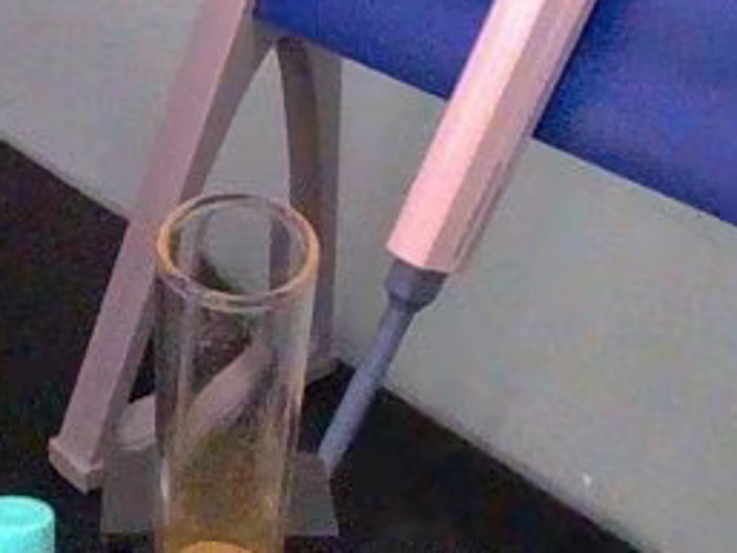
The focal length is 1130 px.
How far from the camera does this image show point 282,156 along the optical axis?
0.593 metres

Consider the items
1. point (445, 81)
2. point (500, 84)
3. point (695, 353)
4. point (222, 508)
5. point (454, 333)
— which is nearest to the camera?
point (222, 508)

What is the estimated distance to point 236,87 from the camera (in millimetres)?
428

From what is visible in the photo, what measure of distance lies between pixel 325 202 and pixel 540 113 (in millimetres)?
185

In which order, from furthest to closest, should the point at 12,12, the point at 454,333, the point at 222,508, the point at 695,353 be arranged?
the point at 12,12, the point at 454,333, the point at 695,353, the point at 222,508

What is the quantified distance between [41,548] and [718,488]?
312mm

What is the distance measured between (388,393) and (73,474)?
17.5cm

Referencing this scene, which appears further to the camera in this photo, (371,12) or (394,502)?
(394,502)

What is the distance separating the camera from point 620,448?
522mm

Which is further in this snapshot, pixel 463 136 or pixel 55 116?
pixel 55 116

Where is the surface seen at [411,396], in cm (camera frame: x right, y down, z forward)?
(1.9, 5.8, 58.1)

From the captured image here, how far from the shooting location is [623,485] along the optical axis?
0.526m

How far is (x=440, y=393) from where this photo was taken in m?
0.571

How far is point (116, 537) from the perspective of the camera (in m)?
0.145

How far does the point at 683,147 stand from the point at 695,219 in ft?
0.468

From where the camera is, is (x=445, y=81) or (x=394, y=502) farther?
(x=394, y=502)

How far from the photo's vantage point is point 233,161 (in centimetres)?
61.5

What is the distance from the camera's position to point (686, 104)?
0.333 m

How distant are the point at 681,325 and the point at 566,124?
165 mm

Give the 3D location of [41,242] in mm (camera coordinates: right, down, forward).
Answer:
(-187, -19, 634)

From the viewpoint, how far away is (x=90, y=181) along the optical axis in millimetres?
695

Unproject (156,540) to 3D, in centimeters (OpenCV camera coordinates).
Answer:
(-2.6, 3.3, 14.3)

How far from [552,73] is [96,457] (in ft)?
0.826
